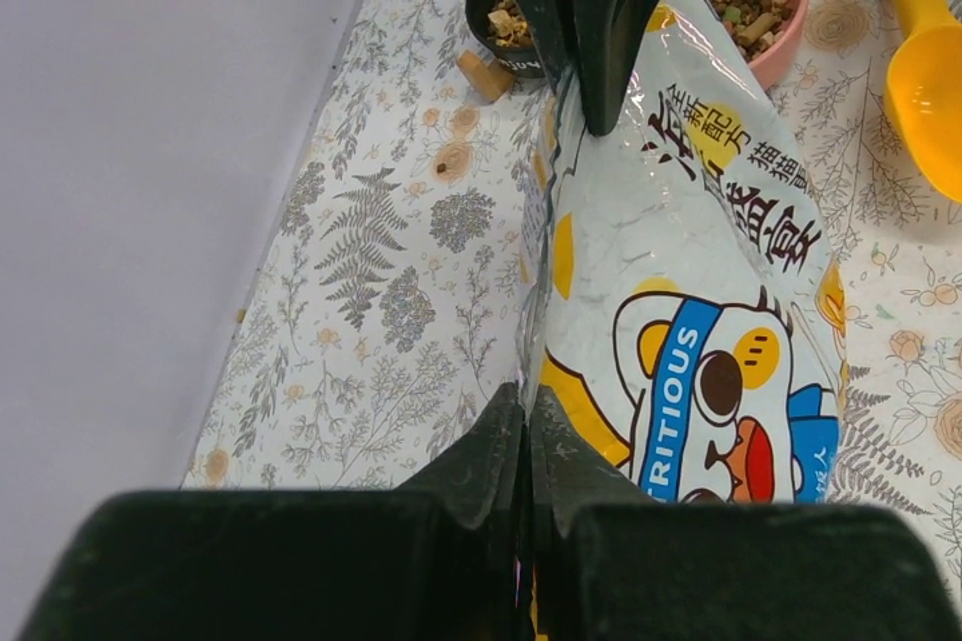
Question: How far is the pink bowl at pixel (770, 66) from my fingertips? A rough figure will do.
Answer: 341mm

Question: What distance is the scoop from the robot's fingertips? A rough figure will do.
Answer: 364mm

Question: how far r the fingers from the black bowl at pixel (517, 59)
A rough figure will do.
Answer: 391mm

